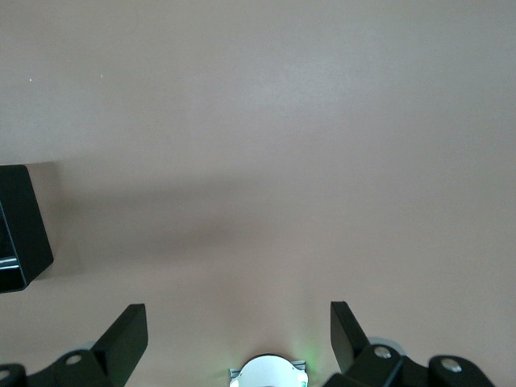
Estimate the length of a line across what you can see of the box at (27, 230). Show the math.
Real span ≈ 23.9 cm
Endpoints: (27, 168), (27, 286)
Apparent span = 286 − 168 = 118 px
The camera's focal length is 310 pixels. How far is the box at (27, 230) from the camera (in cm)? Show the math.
Depth = focal length × real span ÷ apparent span = 310 × 23.9 ÷ 118 = 62.8 cm
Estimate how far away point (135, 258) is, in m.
0.695
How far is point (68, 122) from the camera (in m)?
0.631
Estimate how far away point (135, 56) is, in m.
0.605
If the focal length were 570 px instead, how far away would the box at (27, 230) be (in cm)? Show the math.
Depth = focal length × real span ÷ apparent span = 570 × 23.9 ÷ 118 = 115.4 cm
